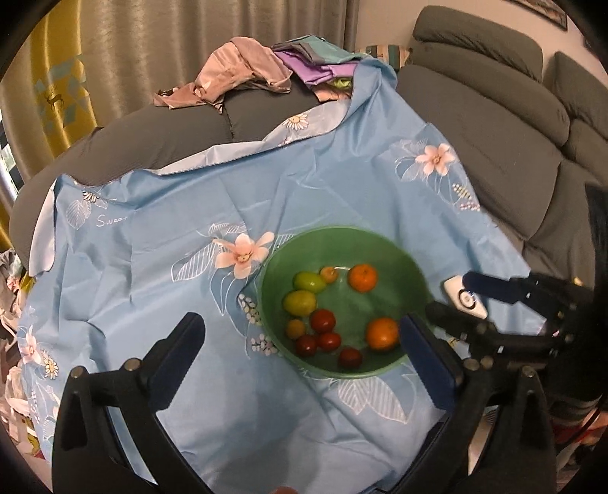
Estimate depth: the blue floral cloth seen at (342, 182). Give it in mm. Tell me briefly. Maybe 533 millimeters.
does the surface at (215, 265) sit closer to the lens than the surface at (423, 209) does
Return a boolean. true
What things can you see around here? Green bowl, small fruits or vegetables, blue floral cloth, grey sofa, folded fabrics, curtains, white handheld device, black gripper parts
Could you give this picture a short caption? Colorful produce in a bowl on floral fabric
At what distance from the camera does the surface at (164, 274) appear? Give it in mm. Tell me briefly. 321 millimeters, roughly.
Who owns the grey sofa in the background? I can't tell from the photo who owns it.
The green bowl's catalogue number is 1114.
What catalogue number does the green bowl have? The green bowl's catalogue number is 1114.
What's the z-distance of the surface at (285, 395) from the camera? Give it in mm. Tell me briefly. Depth: 229 millimeters.
